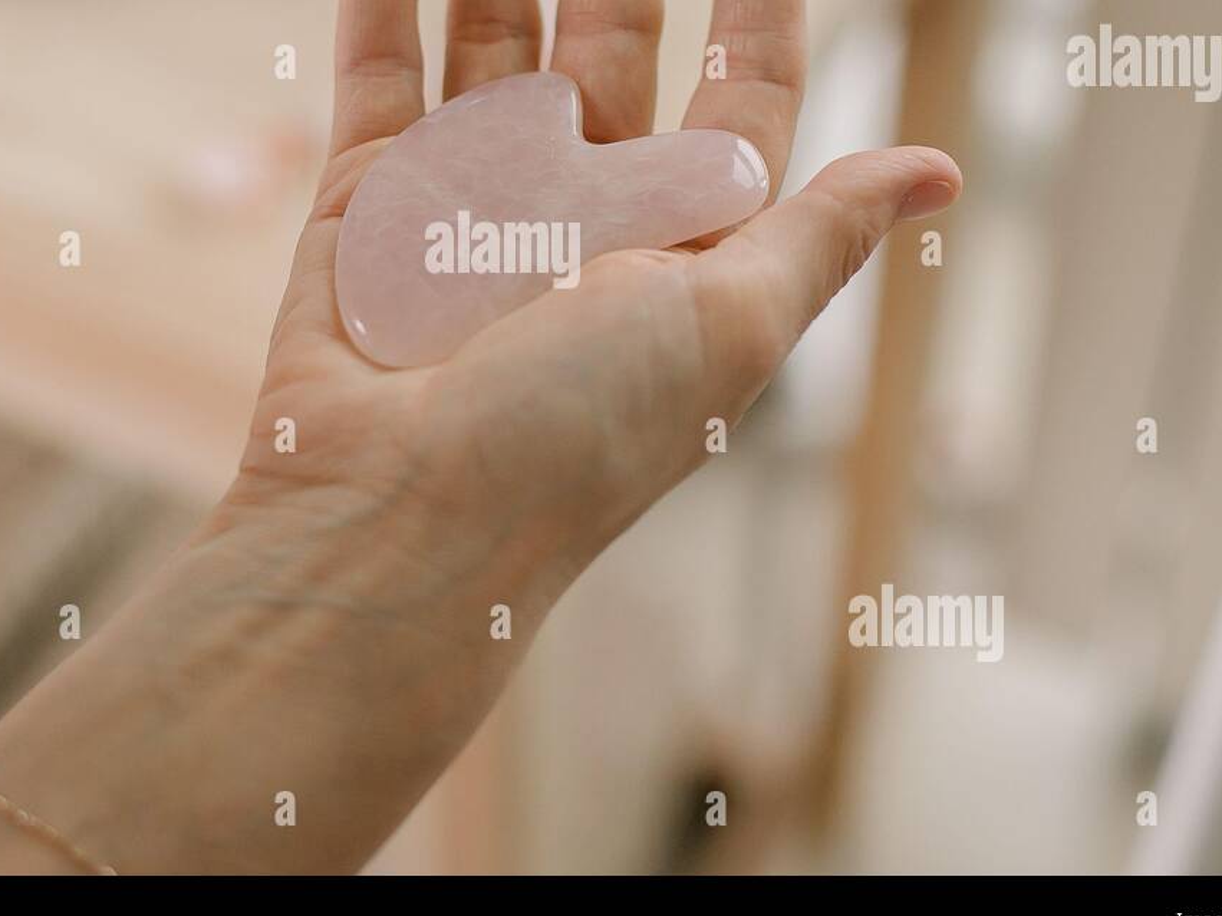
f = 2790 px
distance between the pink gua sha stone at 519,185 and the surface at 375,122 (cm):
3.5
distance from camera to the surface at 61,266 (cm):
71.4
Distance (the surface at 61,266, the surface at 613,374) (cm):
26.5
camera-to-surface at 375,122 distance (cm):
53.4
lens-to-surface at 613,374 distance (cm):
48.6
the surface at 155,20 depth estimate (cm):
77.4
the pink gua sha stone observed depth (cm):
51.6
